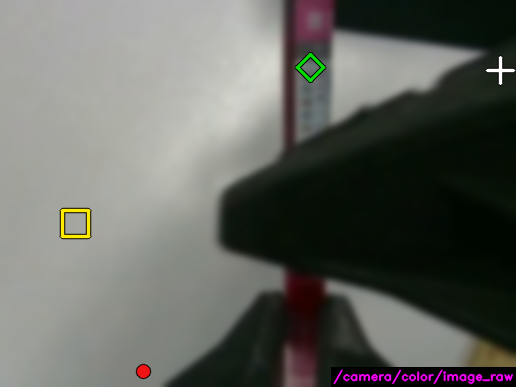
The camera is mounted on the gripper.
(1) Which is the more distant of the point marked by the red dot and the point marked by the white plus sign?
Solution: point marked by the red dot
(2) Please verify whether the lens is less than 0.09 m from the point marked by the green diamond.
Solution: no
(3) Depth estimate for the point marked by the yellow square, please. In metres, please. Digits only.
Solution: 0.34
